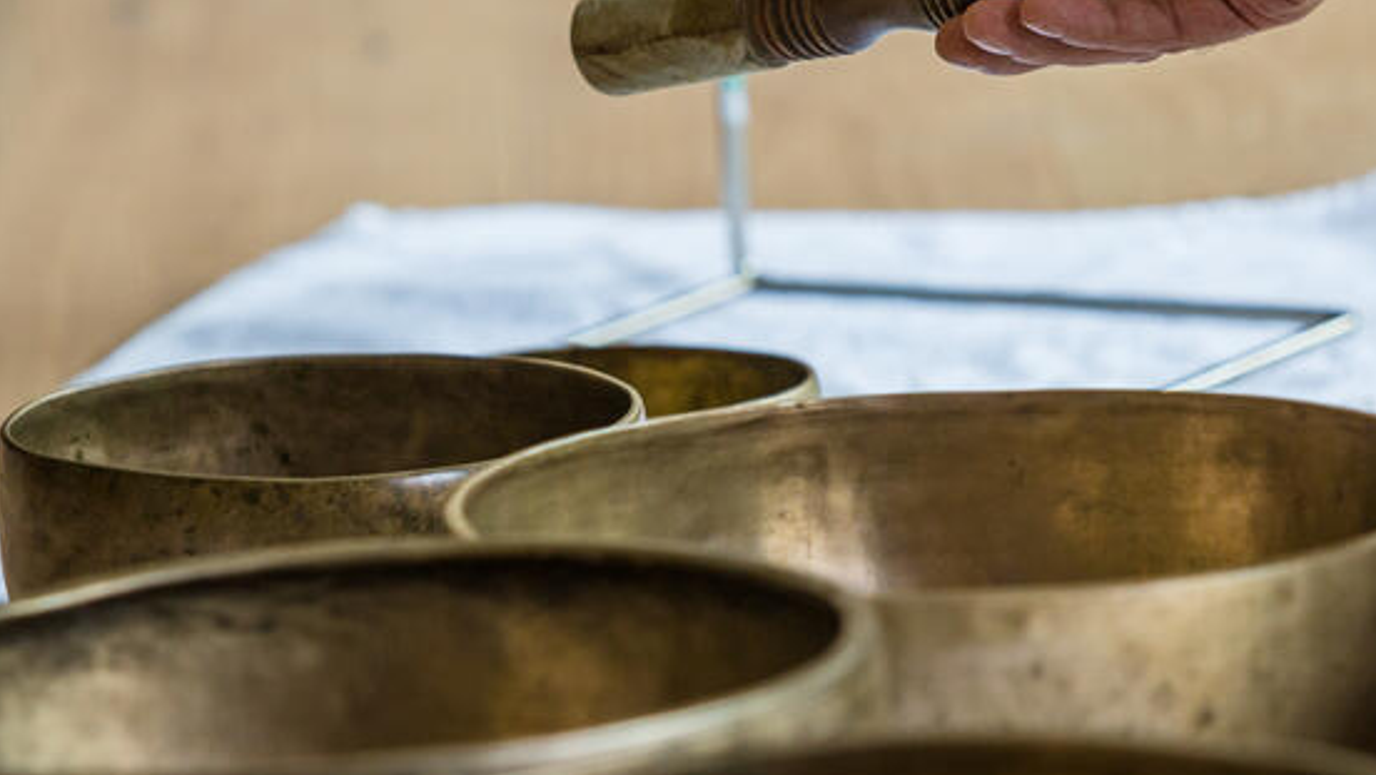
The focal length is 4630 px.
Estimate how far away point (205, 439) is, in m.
1.227
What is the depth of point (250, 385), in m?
1.230
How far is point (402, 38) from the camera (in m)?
2.283
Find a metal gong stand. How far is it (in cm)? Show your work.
Pixel: (756, 280)
Endpoints: (577, 332), (1347, 332)
Size in pixels = 1347 - 577 = 770 px
True size ≈ 28.0 cm
Depth = focal length * true size / size in pixels = 4630 * 28.0 / 770 = 168.4 cm
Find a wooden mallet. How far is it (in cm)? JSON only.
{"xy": [798, 8], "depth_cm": 126.5}
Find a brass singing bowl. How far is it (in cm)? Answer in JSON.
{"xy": [1075, 549], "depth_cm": 113.3}
